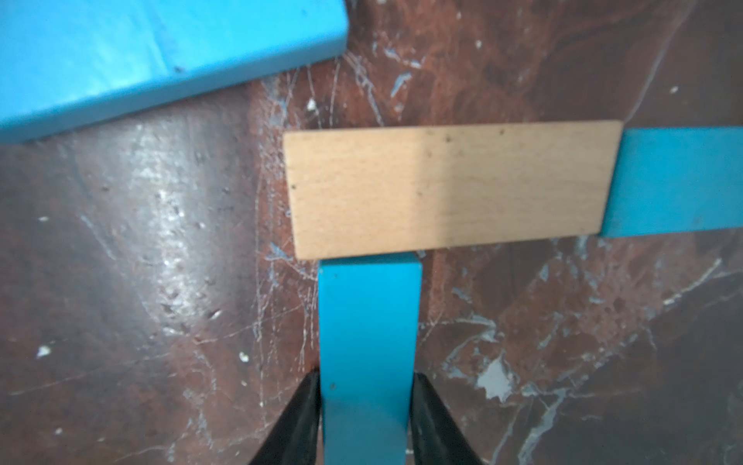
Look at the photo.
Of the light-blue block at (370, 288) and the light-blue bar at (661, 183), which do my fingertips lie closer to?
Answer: The light-blue block
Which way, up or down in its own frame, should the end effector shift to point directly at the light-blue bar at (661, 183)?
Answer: Up
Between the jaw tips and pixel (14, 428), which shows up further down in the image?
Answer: Pixel (14, 428)
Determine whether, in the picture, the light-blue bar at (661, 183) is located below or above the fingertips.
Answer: Above
